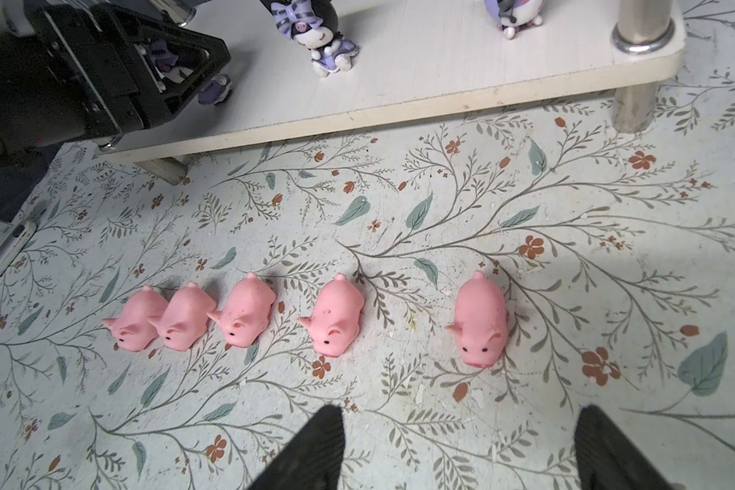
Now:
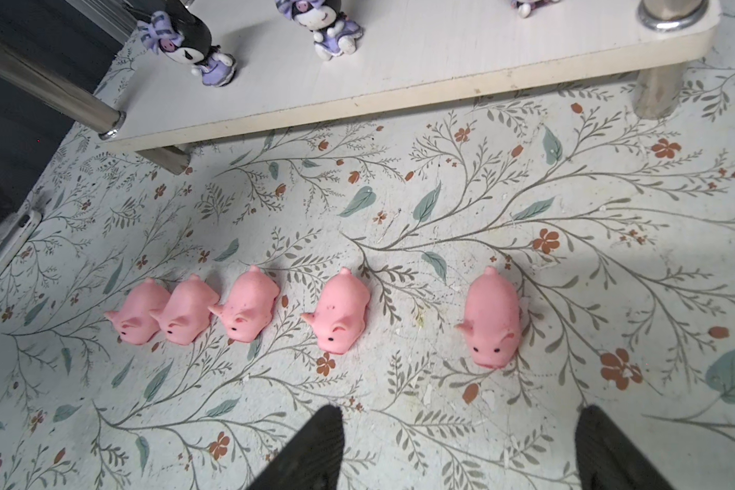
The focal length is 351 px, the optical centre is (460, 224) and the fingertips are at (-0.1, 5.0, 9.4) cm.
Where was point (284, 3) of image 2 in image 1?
[284, 24]
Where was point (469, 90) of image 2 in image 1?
[458, 106]
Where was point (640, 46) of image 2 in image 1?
[614, 67]
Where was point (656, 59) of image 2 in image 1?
[629, 79]
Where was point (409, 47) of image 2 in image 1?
[402, 65]
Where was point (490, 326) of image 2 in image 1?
[479, 327]
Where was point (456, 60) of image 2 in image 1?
[446, 77]
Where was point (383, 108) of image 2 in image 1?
[377, 122]
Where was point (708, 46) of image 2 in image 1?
[678, 66]
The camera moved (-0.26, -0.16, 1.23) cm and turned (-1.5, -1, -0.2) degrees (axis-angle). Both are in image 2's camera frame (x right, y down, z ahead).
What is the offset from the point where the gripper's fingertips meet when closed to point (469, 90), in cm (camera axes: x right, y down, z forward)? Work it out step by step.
In image 1: (458, 106)
Lens distortion: small
With the camera's turn undone = (458, 106) rotated by (1.5, 1, 0.2) degrees = (465, 96)
Shift in y = 96 - 90 = 6 px, too small to triangulate
Estimated depth ≈ 21.1 cm
Right of the camera ≈ 0.6 cm
Down from the camera ≈ -7.5 cm
Offset = (right, down, depth) - fingertips = (0.6, -7.5, 21.1) - (-0.1, 5.0, 9.4) = (0.7, -12.5, 11.7) cm
If I closed now, would that point be between the fingertips? no
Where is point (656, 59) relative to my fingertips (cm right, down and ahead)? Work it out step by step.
In image 1: (629, 79)
Lens distortion: small
With the camera's turn undone = (629, 79) rotated by (1.5, 1, 0.2) degrees = (639, 67)
Shift in x = 639 - 656 = -17 px
Pixels from centre = 639 - 460 = 179 px
Depth = (focal length * move right - pixels from centre * move ahead) / shift = (351 * (-0.26) - 179 * 1.23) / (-17) = (-91.26 - 220.17) / (-17) = -311.43 / (-17) = 18.3 cm
Right of the camera ≈ 10.3 cm
Down from the camera ≈ -8.1 cm
Offset = (right, down, depth) - fingertips = (10.3, -8.1, 18.3) - (-0.1, 5.0, 9.4) = (10.4, -13.1, 8.9) cm
If I closed now, would that point be between the fingertips? no
